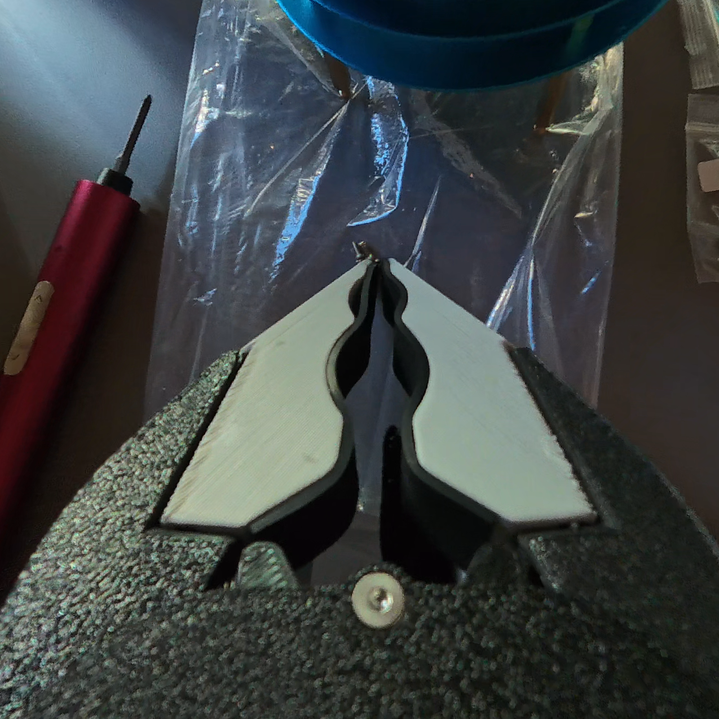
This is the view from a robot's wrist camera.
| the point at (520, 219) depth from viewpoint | 144 mm |
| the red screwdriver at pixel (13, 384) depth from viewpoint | 152 mm |
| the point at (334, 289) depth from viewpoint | 115 mm |
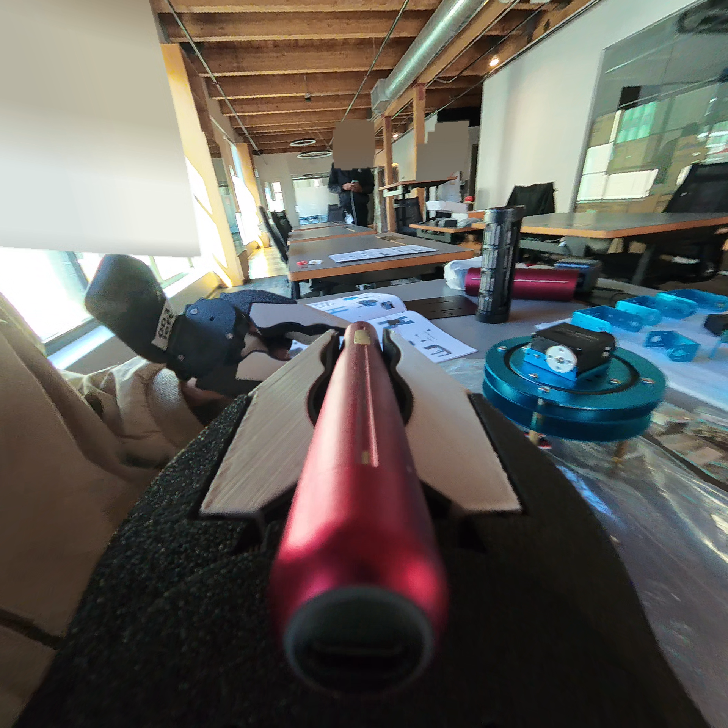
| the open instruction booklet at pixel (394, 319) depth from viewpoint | 579 mm |
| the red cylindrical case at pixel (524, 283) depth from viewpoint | 606 mm |
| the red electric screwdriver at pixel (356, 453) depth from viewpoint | 51 mm |
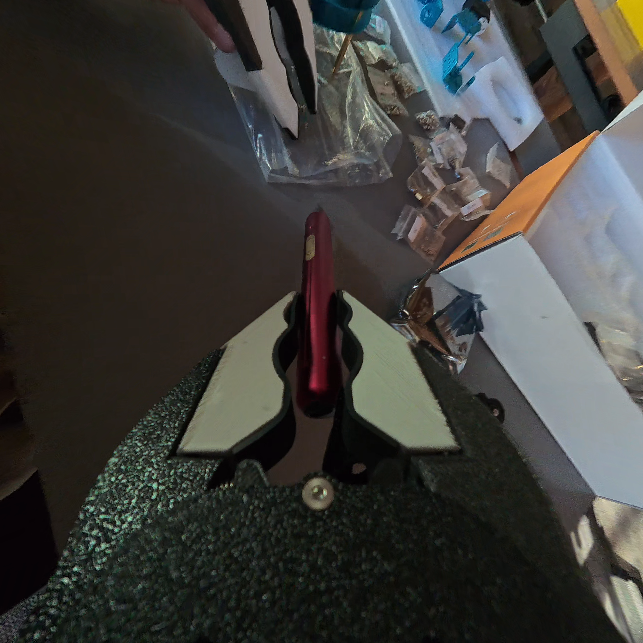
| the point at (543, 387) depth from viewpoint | 277 mm |
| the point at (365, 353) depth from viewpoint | 91 mm |
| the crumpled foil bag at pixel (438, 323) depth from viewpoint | 240 mm |
